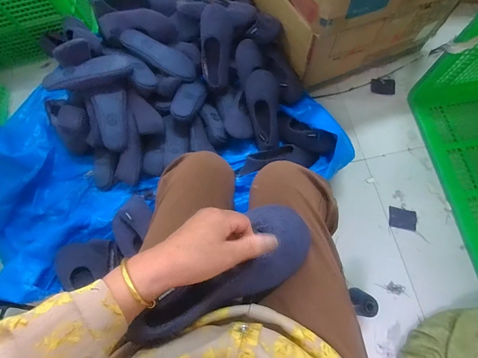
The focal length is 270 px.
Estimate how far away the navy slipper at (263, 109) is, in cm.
85.5
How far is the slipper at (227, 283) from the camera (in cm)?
33.5
